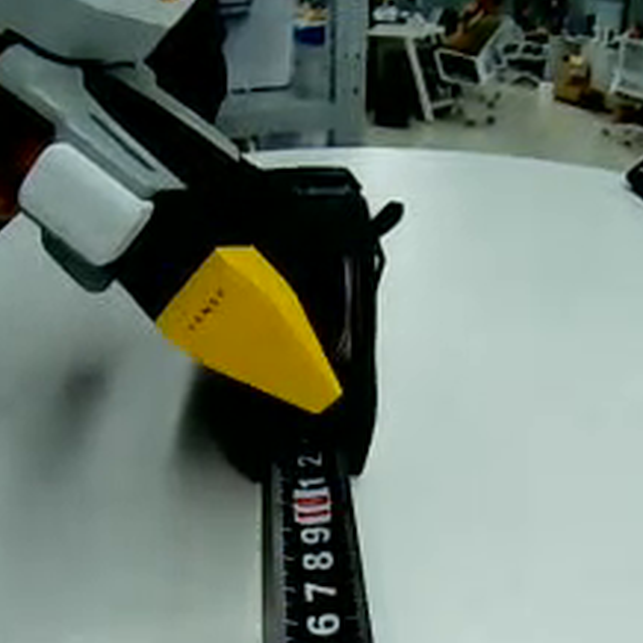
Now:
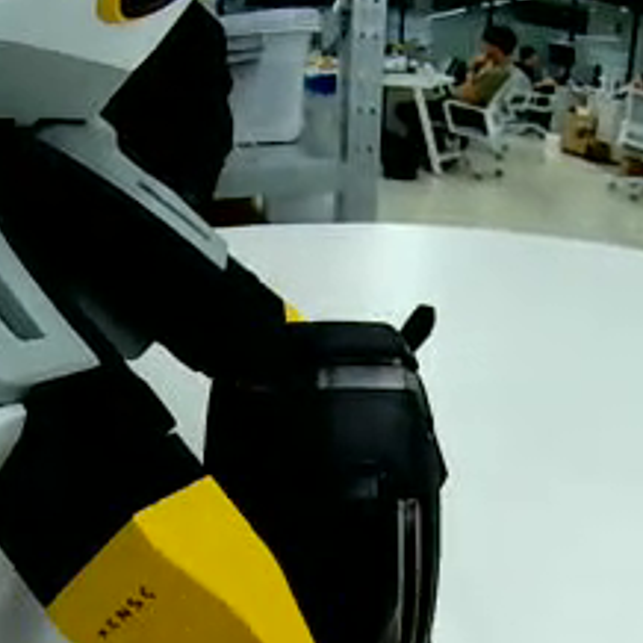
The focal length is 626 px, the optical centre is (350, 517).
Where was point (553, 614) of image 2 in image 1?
[485, 397]
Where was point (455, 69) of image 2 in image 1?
[446, 19]
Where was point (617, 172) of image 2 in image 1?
[611, 119]
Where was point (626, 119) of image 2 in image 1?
[619, 67]
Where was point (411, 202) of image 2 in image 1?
[404, 148]
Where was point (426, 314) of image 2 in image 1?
[395, 208]
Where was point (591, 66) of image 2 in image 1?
[585, 16]
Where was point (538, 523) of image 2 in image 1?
[477, 343]
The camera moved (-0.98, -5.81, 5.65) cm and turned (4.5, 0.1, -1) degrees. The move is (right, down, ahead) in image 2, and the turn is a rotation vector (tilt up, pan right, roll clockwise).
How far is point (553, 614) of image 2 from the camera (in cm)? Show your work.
Same point in image 1: (485, 397)
Lens distortion: too large to triangulate
Depth ≈ 18.8 cm
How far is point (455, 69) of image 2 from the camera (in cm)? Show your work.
Same point in image 1: (446, 19)
Lens distortion: too large to triangulate
Depth ≈ 387.8 cm
